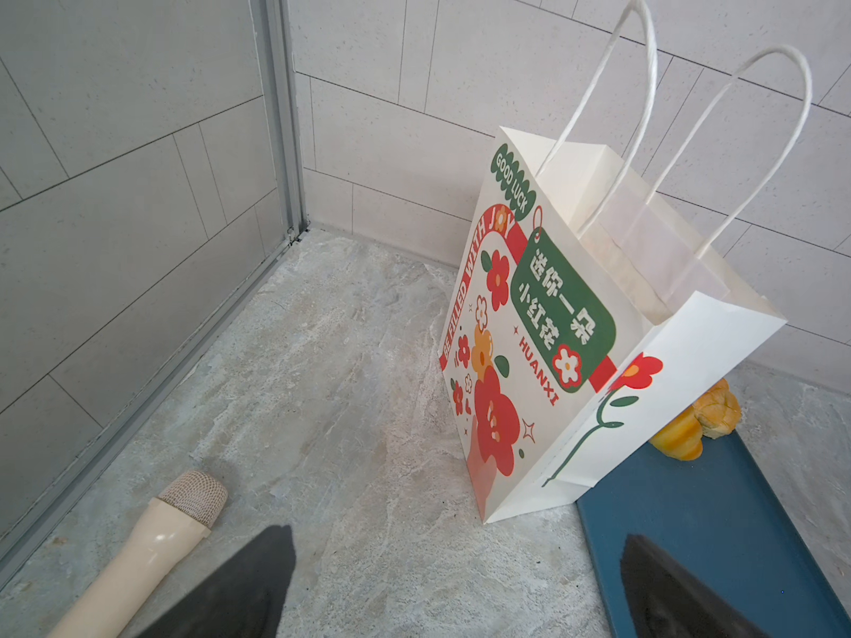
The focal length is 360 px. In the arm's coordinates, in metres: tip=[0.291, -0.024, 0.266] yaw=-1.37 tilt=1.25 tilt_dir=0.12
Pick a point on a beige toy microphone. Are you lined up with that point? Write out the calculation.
Beige toy microphone: at (176, 521)
Spot straight below the gripper: below the image
Error right in the image: about -0.169 m
Error up in the image: about 0.073 m
Image right, in the arm's axes = (cos(yaw), sin(yaw)) = (cos(-1.37), sin(-1.37)) = (0.199, -0.980)
Image up, in the arm's axes = (-sin(yaw), cos(yaw)) = (0.980, 0.199)
Move = error right * image right + error up * image up = -0.169 * (0.199, -0.980) + 0.073 * (0.980, 0.199) = (0.038, 0.180) m
Goal = tip + move = (0.291, -0.024) + (0.038, 0.180) = (0.329, 0.156) m
Distance to move = sqrt(0.038^2 + 0.180^2) = 0.184 m
Lined up (within 0.02 m)? 0.184 >= 0.02, so no
